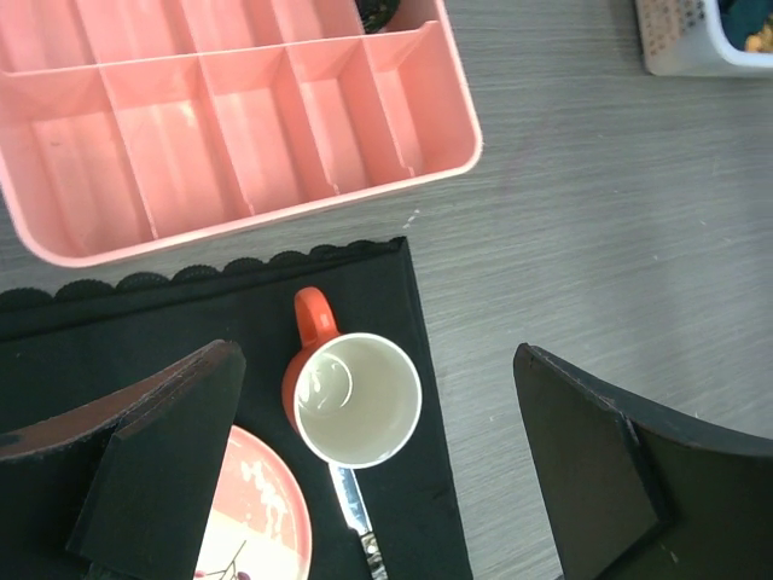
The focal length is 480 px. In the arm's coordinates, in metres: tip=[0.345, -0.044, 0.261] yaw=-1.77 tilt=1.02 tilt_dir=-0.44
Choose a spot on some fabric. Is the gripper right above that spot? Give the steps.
Fabric: at (74, 347)
Where the gripper would land: (272, 343)
Offset right in the picture ≈ -0.134 m
Offset up in the picture ≈ -0.002 m
Picture right, in the arm's axes = (cos(yaw), sin(yaw)) = (cos(-1.77), sin(-1.77)) = (-0.198, -0.980)
Picture up, in the arm's axes = (-sin(yaw), cos(yaw)) = (0.980, -0.198)
Move = offset right × picture right + offset up × picture up = -0.134 × (-0.198, -0.980) + (-0.002) × (0.980, -0.198) = (0.025, 0.132) m
Target = tip + move = (0.345, -0.044) + (0.025, 0.132) = (0.370, 0.088) m
Distance to move = √(0.025² + 0.132²) = 0.134 m
Lined up (within 0.02 m)? 0.134 ≥ 0.02, so no
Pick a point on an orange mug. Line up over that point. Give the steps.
Orange mug: at (350, 386)
Where the gripper would land: (272, 343)
Offset right in the picture ≈ 0.061 m
Offset up in the picture ≈ -0.035 m
Picture right, in the arm's axes = (cos(yaw), sin(yaw)) = (cos(-1.77), sin(-1.77)) = (-0.198, -0.980)
Picture up, in the arm's axes = (-sin(yaw), cos(yaw)) = (0.980, -0.198)
Move = offset right × picture right + offset up × picture up = 0.061 × (-0.198, -0.980) + (-0.035) × (0.980, -0.198) = (-0.046, -0.053) m
Target = tip + move = (0.345, -0.044) + (-0.046, -0.053) = (0.299, -0.097) m
Distance to move = √((-0.046)² + (-0.053)²) = 0.070 m
Lined up to begin with (within 0.02 m)? 0.070 ≥ 0.02, so no
